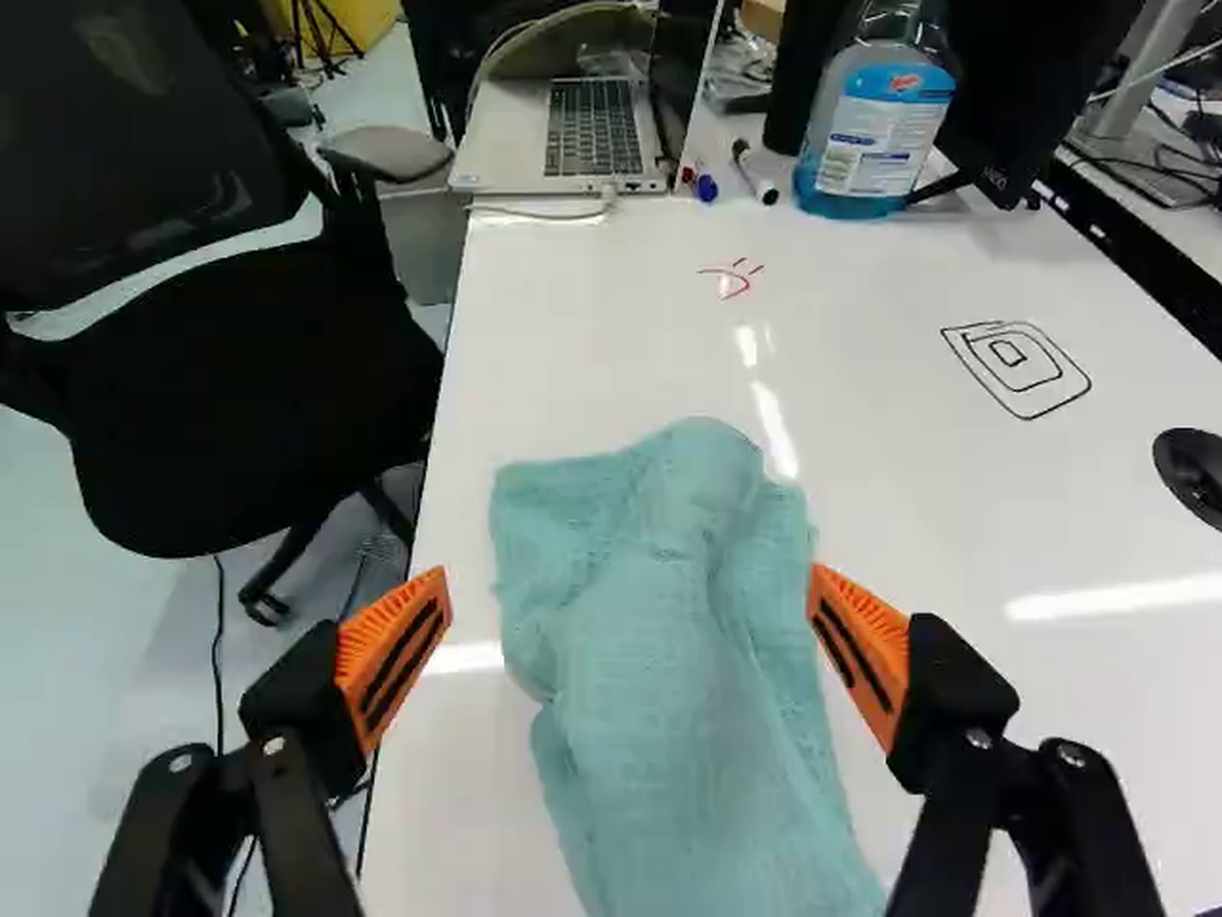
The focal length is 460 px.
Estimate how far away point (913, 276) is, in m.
0.397
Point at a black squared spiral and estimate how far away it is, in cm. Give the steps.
Location: (1016, 369)
Edge pixels: (978, 323), (1060, 405)
Apparent span = √((1060 - 978)² + (405 - 323)²) = 116 px
True span ≈ 8.8 cm
Depth = focal length · true span / apparent span = 460 · 8.8 / 116 = 34.9 cm
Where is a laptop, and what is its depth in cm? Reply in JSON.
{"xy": [571, 132], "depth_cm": 52.4}
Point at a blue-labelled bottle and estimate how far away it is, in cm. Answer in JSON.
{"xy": [875, 117], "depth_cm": 37.7}
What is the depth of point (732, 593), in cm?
22.4
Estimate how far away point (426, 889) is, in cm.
17.8
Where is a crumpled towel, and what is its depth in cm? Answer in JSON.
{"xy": [669, 631], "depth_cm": 17.3}
